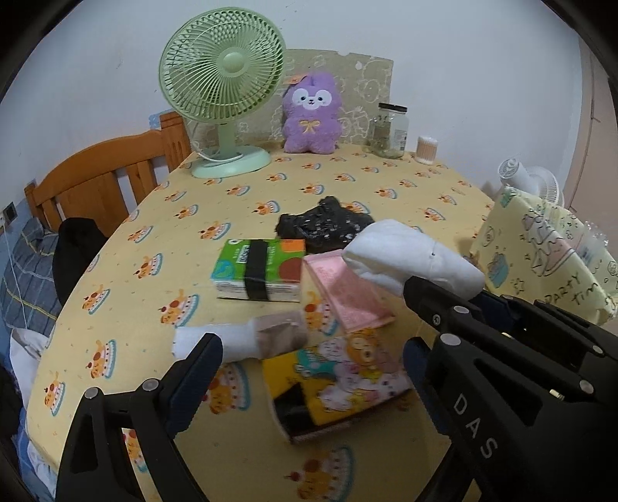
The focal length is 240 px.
Estimate how far the point at <484, 230> lies from the point at <111, 249> in the physical scene.
A: 78 in
B: 17 in
C: 37 in
Answer: B
Compared with the point at <348, 213>, is the point at <486, 302> closer to the camera?
A: No
B: Yes
Answer: B
farther from camera: the point at <396, 78> or the point at <484, 230>?
A: the point at <484, 230>
B: the point at <396, 78>
Answer: B
Which is closer to where the photo was taken from, the point at <482, 336> or the point at <111, 249>?
A: the point at <482, 336>
B: the point at <111, 249>
Answer: A
Judge whether the point at <321, 194> lies more than 7.7 in away from the camera.
A: No
B: Yes
Answer: B
